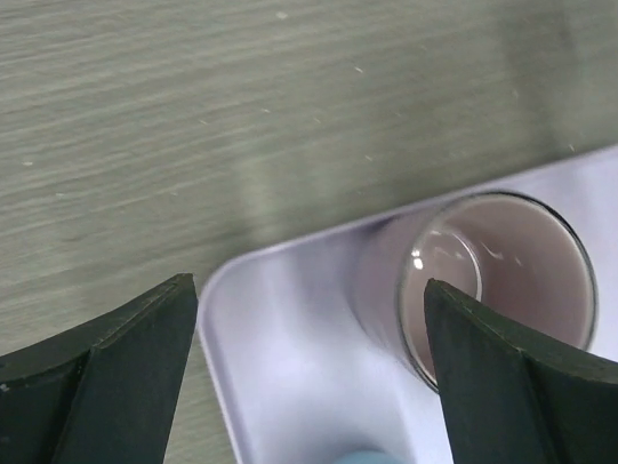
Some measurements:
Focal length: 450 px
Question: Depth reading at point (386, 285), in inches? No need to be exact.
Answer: 7

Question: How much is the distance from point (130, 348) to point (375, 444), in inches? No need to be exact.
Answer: 8

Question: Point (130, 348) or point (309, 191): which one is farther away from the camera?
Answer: point (309, 191)

